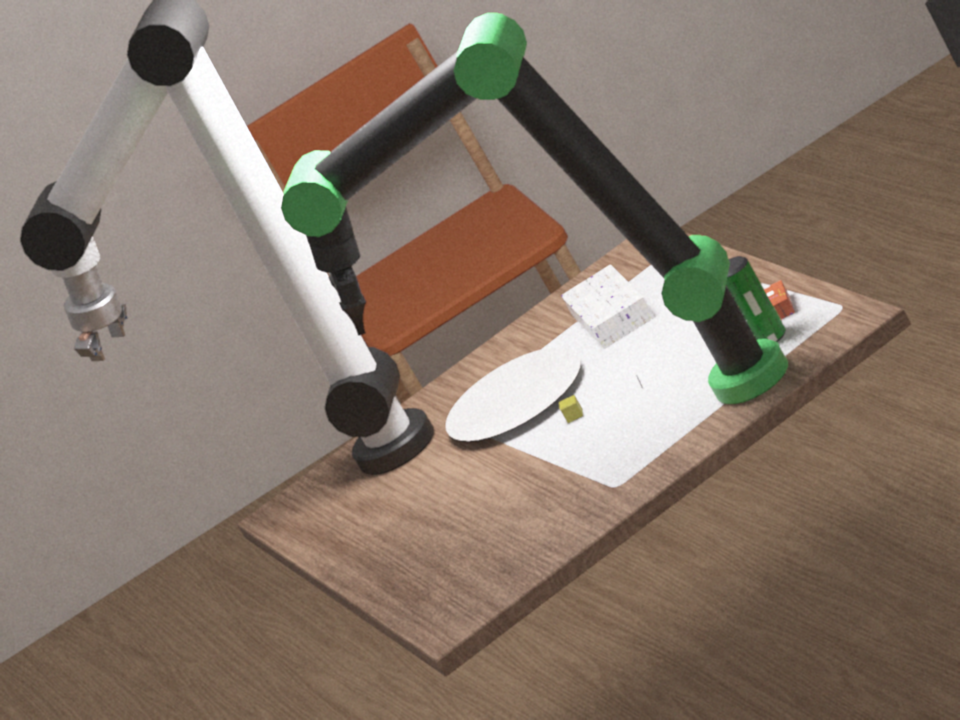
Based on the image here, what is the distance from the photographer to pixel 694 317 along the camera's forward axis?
5.029 meters

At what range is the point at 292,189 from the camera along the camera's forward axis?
5.027m

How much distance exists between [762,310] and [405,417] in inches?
25.55

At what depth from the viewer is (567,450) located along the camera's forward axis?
17.180 ft

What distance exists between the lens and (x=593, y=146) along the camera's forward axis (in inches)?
195.03

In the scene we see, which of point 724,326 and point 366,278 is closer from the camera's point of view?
point 724,326

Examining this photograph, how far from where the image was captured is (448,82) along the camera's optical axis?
193.82 inches

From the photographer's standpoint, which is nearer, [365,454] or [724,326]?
[724,326]

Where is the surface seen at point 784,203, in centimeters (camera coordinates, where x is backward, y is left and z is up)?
(-762.3, -65.2, 33.5)

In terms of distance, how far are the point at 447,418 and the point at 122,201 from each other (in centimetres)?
210.1

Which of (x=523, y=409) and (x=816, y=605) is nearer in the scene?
(x=523, y=409)

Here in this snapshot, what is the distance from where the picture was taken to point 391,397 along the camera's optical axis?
17.936ft

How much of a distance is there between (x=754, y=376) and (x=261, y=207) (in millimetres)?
804

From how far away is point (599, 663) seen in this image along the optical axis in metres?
6.340

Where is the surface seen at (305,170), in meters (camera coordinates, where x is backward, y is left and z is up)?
(-5.050, 0.248, 0.269)

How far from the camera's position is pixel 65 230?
535.1 centimetres

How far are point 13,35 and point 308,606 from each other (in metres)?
1.316
